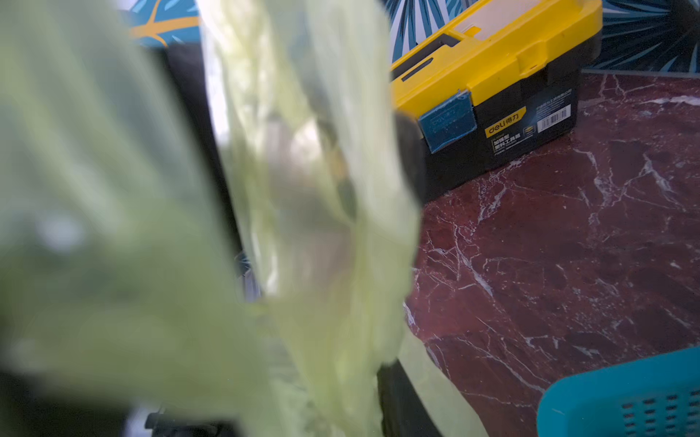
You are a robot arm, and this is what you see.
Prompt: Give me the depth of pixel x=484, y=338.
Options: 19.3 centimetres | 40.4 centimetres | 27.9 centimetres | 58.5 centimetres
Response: 27.9 centimetres

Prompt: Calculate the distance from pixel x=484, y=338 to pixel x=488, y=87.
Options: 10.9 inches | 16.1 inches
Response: 10.9 inches

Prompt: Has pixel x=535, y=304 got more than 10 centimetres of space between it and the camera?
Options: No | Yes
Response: Yes

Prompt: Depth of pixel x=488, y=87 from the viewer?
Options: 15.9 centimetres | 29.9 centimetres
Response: 29.9 centimetres

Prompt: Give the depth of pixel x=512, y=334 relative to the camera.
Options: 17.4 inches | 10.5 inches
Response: 10.5 inches

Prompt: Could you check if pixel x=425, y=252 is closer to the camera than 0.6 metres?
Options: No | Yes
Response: Yes

